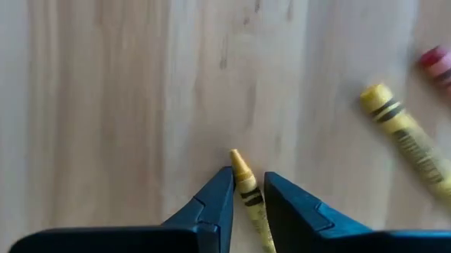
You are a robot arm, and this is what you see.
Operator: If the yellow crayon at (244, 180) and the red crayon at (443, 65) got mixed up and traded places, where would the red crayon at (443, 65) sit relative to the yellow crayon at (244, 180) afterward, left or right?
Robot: left
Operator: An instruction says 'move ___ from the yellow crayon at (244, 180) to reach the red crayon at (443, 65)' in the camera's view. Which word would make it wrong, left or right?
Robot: left
